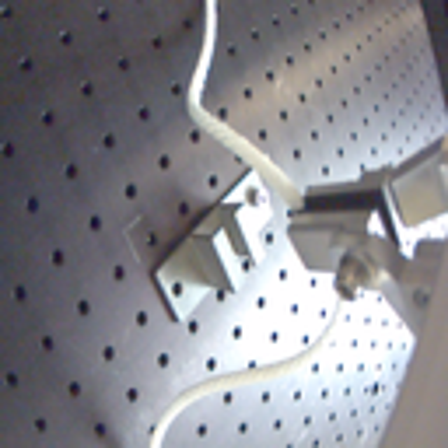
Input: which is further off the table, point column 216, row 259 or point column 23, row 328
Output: point column 216, row 259
